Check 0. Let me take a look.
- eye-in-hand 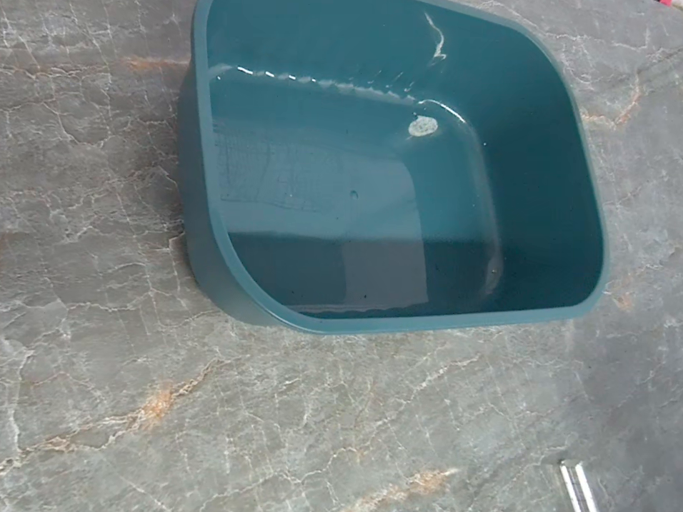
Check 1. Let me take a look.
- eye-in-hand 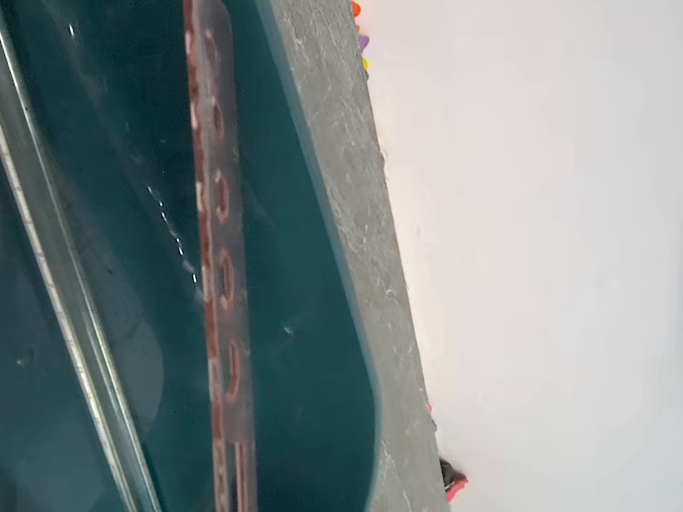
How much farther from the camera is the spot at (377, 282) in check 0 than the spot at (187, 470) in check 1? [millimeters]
113
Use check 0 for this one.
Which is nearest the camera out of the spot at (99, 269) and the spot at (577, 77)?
spot at (99, 269)
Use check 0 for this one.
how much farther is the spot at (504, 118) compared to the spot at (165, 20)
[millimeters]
102
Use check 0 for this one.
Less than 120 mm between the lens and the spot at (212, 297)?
No.
